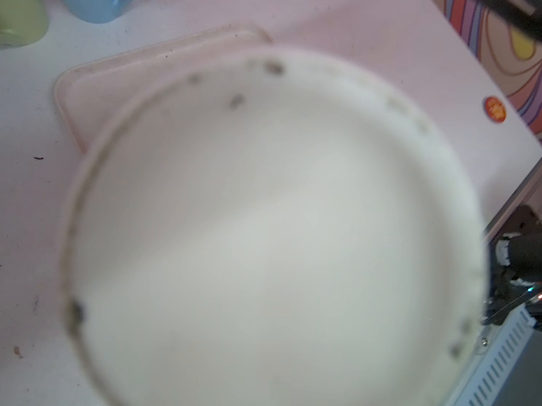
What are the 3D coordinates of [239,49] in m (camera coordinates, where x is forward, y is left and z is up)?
(0.332, 0.044, 0.199)

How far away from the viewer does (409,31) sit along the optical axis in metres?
0.441

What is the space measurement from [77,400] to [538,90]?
2.712 ft

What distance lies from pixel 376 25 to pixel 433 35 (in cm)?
13.0

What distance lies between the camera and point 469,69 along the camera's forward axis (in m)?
0.460

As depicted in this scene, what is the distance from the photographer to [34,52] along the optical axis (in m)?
0.265

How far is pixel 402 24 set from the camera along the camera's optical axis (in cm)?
44.0

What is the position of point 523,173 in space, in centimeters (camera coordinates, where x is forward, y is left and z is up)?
(43.4, -44.9, 5.0)

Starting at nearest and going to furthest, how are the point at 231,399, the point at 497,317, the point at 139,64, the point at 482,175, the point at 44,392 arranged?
the point at 231,399 < the point at 44,392 < the point at 139,64 < the point at 497,317 < the point at 482,175

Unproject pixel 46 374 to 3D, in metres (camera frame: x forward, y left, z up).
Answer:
(0.213, 0.191, -0.136)

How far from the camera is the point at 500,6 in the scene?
6.20 inches

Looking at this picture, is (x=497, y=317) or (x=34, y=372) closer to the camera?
(x=34, y=372)

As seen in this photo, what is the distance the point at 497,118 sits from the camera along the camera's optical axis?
447mm

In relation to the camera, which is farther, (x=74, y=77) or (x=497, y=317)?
(x=497, y=317)

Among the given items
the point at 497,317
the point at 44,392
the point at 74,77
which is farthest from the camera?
the point at 497,317

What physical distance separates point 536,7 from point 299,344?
7.56 inches

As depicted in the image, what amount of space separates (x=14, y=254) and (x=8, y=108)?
0.463 ft

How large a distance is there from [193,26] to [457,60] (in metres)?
0.481

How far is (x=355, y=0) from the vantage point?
422 millimetres

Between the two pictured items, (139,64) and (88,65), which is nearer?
(88,65)

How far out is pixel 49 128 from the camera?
25.2 centimetres

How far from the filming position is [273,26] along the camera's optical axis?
0.360 m

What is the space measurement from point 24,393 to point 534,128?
86.5 centimetres
